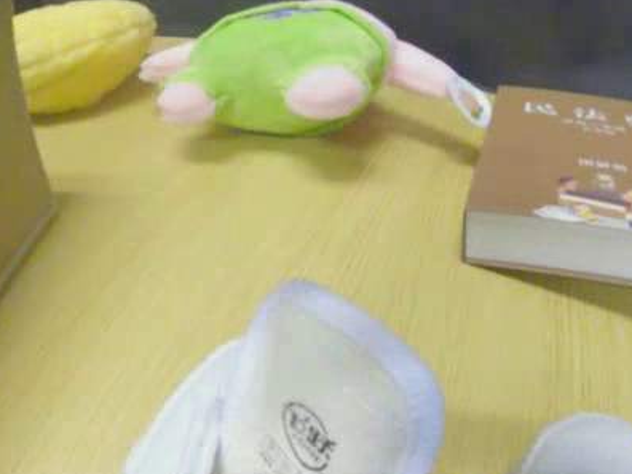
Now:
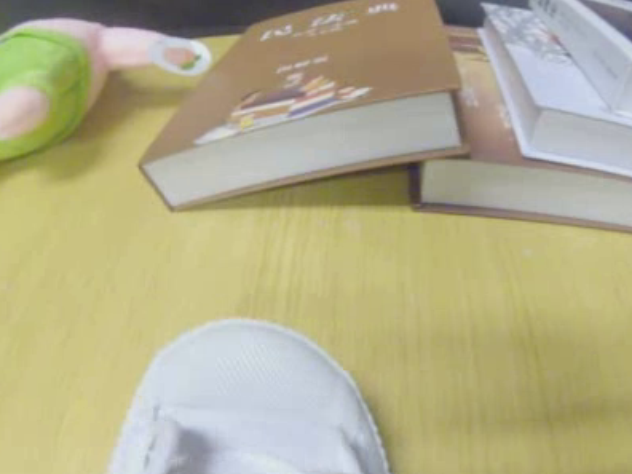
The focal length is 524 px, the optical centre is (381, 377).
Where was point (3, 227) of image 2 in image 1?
[257, 206]
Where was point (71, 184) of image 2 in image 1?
[337, 188]
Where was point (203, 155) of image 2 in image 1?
[532, 227]
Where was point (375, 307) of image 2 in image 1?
out of view
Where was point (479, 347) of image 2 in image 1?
out of view
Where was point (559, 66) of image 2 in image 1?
out of view
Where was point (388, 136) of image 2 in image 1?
out of view
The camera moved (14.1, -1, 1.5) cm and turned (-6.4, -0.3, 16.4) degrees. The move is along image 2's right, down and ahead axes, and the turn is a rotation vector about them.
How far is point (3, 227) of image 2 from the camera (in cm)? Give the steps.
In image 1: (257, 206)
Lens distortion: too large to triangulate
Depth ≈ 26.6 cm
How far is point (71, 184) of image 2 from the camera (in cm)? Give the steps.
In image 1: (337, 188)
Lens distortion: too large to triangulate
Depth ≈ 28.7 cm
